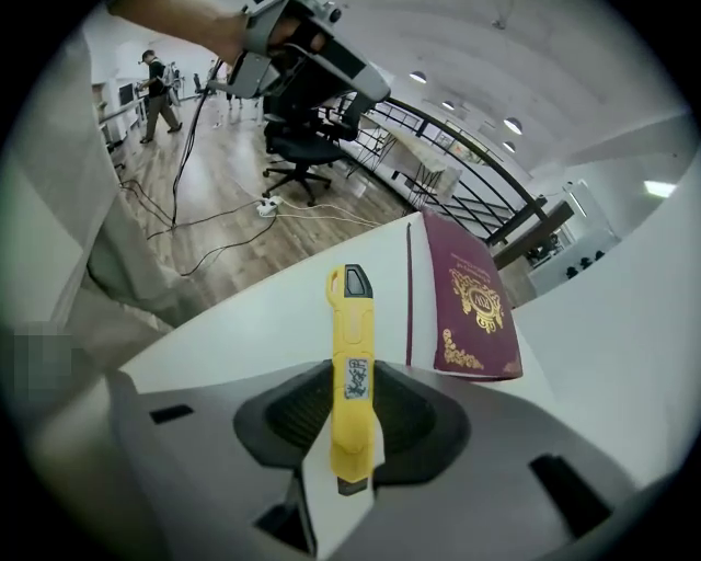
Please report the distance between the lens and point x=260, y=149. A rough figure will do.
164 cm
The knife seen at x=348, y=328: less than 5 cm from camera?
no
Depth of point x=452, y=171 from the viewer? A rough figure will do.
115 cm
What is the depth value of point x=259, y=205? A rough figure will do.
121 cm
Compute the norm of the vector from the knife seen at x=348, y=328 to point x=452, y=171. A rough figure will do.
166 cm
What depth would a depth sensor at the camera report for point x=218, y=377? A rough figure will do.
9 cm
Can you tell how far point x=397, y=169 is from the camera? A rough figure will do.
187 cm
